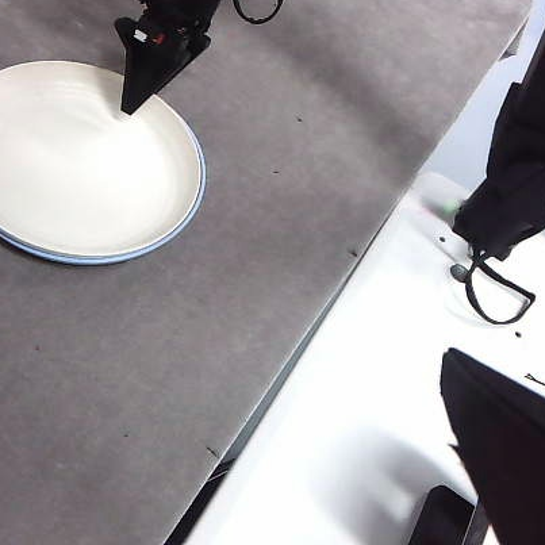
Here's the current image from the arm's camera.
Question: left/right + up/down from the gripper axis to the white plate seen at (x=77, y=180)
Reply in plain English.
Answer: The alignment correction needed for the white plate seen at (x=77, y=180) in the end effector's frame is 0.118m to the left and 0.079m down.

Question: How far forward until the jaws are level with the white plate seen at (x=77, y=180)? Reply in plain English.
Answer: Only counting the approach direction, the white plate seen at (x=77, y=180) is forward of the fingertip plane by 0.395m.

